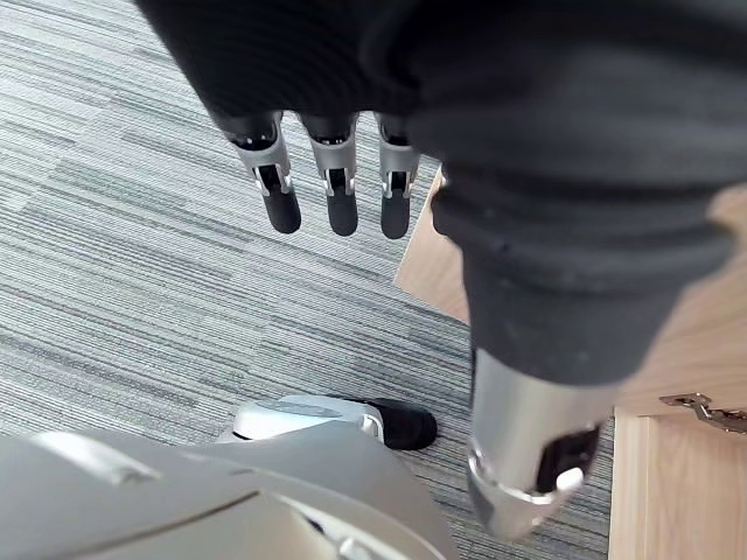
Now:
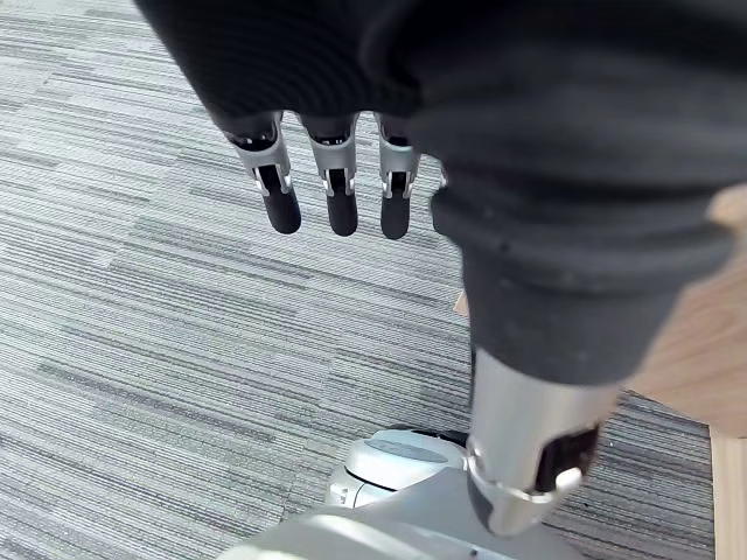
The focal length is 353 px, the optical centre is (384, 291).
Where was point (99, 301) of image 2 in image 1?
[8, 247]
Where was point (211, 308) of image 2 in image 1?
[136, 264]
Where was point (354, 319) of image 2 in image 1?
[293, 287]
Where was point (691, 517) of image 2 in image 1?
[592, 487]
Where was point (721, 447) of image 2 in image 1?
[623, 427]
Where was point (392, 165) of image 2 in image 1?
on the gripper
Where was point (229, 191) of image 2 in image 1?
[166, 142]
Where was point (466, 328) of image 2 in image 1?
[404, 304]
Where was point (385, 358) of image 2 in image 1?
[322, 328]
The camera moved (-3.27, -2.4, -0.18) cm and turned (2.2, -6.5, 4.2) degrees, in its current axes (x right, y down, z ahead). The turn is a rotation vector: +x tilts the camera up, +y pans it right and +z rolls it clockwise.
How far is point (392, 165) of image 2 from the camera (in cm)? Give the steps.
Match in image 1: it moves with the camera, so can't triangulate
Depth ≈ 14.9 cm
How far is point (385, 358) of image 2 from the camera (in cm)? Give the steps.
Match in image 1: (322, 328)
Lens distortion: small
Without the rotation = (322, 328) rotated by (-2.2, 6.5, -4.2) degrees = (366, 344)
Parallax in x = 366 − 385 = -19 px
Pixels from centre = 366 − 384 = -18 px
Depth = (focal length × move right − pixels from centre × move ahead) ÷ parallax = (353 × (-3.27) − (-18) × (-0.18)) ÷ (-19) = (-1154.31 − 3.24) ÷ (-19) = -1157.55 ÷ (-19) = 60.9 cm
